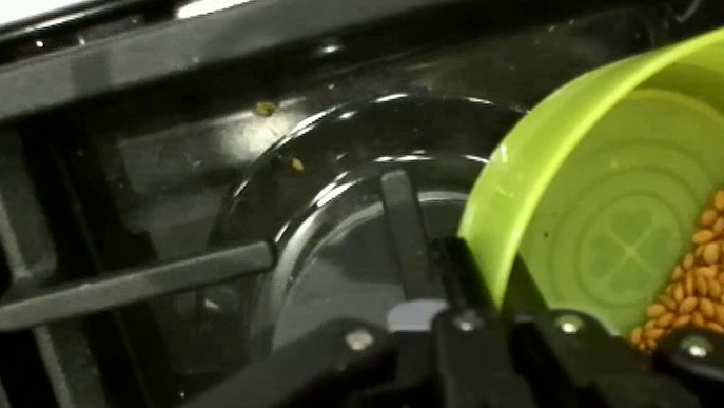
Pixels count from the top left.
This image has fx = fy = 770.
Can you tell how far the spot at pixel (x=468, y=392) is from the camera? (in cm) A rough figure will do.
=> About 10 cm from the camera.
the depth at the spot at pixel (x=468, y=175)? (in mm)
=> I'd say 258 mm.
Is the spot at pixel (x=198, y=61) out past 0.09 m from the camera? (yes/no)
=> yes
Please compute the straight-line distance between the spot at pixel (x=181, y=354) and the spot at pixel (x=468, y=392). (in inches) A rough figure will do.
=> They're about 9 in apart.
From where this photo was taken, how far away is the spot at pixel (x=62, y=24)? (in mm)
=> The spot at pixel (x=62, y=24) sits about 228 mm away.
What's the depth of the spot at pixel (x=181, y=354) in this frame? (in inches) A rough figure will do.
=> Roughly 12 in.
